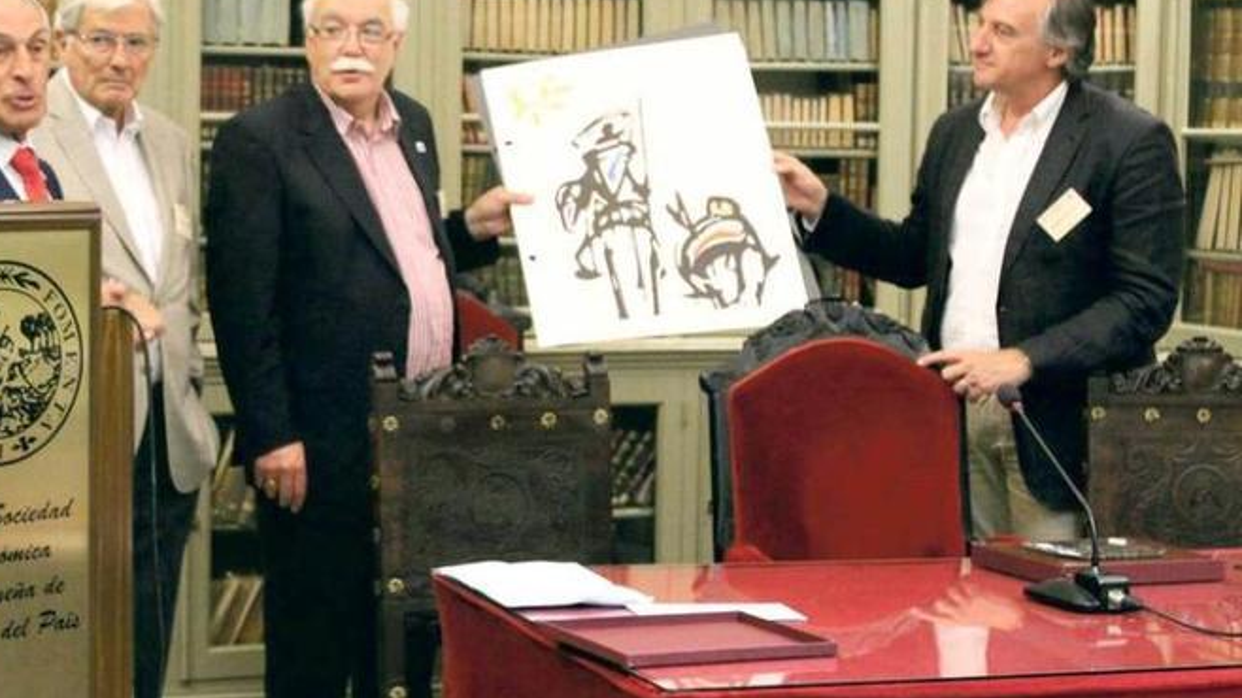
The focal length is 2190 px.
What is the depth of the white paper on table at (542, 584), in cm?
291.2
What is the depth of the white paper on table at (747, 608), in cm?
282.2
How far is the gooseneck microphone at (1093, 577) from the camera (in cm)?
294.3
